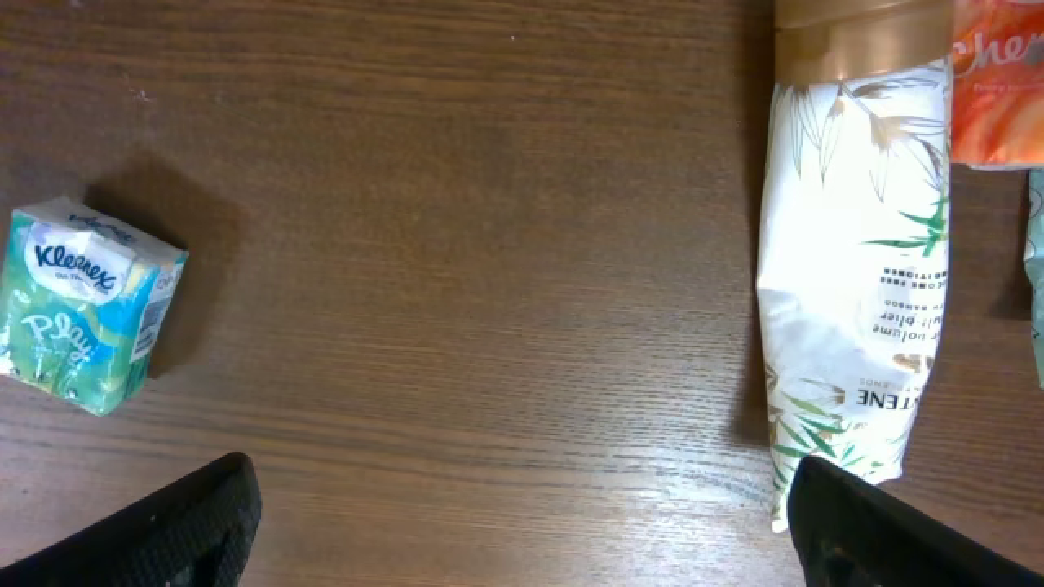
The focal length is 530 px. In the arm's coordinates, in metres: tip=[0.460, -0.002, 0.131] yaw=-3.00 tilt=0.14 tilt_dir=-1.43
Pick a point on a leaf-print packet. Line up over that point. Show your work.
Leaf-print packet: pixel (853, 255)
Spot straight below the gripper: (519, 281)
Offset right in the picture ~ 0.117 m
Offset up in the picture ~ 0.021 m
Picture right, in the arm's axes = (cos(yaw), sin(yaw)) = (cos(-3.00), sin(-3.00)) = (-0.990, -0.141)
Picture up, in the arm's axes = (-sin(yaw), cos(yaw)) = (0.141, -0.990)
Move = offset right * picture right + offset up * picture up = 0.117 * (-0.990, -0.141) + 0.021 * (0.141, -0.990) = (-0.113, -0.037) m
New position = tip + move = (0.460, -0.002) + (-0.113, -0.037) = (0.347, -0.039) m
Length of the move = sqrt((-0.113)**2 + (-0.037)**2) = 0.119 m
Lined up before the move (within 0.02 m)? 0.119 >= 0.02, so no
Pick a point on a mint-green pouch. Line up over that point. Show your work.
Mint-green pouch: pixel (92, 274)
Spot straight below the gripper: (519, 281)
Offset right in the picture ~ -0.161 m
Offset up in the picture ~ 0.010 m
Picture right, in the arm's axes = (cos(yaw), sin(yaw)) = (cos(-3.00), sin(-3.00)) = (-0.990, -0.141)
Picture up, in the arm's axes = (-sin(yaw), cos(yaw)) = (0.141, -0.990)
Move = offset right * picture right + offset up * picture up = -0.161 * (-0.990, -0.141) + 0.010 * (0.141, -0.990) = (0.161, 0.013) m
New position = tip + move = (0.460, -0.002) + (0.161, 0.013) = (0.621, 0.011) m
Length of the move = sqrt(0.161**2 + 0.013**2) = 0.162 m
Lined up before the move (within 0.02 m)? 0.162 >= 0.02, so no
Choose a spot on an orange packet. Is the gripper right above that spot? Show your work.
Orange packet: pixel (999, 35)
Spot straight below the gripper: (519, 281)
Offset right in the picture ~ 0.169 m
Offset up in the picture ~ 0.095 m
Picture right, in the arm's axes = (cos(yaw), sin(yaw)) = (cos(-3.00), sin(-3.00)) = (-0.990, -0.141)
Picture up, in the arm's axes = (-sin(yaw), cos(yaw)) = (0.141, -0.990)
Move = offset right * picture right + offset up * picture up = 0.169 * (-0.990, -0.141) + 0.095 * (0.141, -0.990) = (-0.154, -0.118) m
New position = tip + move = (0.460, -0.002) + (-0.154, -0.118) = (0.306, -0.120) m
Length of the move = sqrt((-0.154)**2 + (-0.118)**2) = 0.194 m
Lined up (within 0.02 m)? 0.194 >= 0.02, so no
